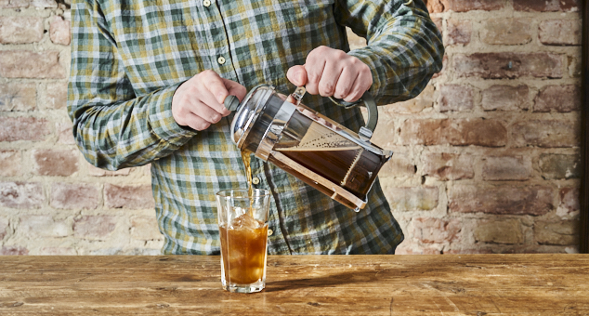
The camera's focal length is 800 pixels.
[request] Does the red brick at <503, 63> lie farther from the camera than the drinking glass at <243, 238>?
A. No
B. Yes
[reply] B
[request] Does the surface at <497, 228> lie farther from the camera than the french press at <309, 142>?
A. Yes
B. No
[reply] A
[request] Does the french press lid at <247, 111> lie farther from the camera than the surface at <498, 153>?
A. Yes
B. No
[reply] B
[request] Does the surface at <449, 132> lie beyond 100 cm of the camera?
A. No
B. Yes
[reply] B
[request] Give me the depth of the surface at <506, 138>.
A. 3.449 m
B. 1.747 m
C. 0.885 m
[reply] B
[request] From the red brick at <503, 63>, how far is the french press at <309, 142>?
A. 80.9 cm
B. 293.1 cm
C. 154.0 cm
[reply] A
